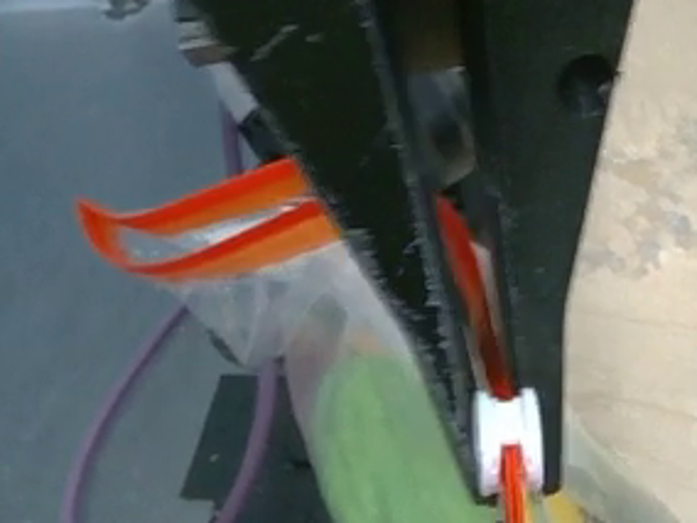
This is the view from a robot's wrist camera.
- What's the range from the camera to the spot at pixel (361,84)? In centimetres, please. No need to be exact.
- 13 centimetres
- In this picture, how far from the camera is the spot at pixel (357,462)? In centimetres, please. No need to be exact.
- 29 centimetres
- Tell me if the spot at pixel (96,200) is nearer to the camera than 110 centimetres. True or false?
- true
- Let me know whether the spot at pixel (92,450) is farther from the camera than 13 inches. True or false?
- true
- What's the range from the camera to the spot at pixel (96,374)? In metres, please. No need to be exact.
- 0.55 metres
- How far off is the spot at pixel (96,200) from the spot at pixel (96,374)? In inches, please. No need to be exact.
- 5 inches
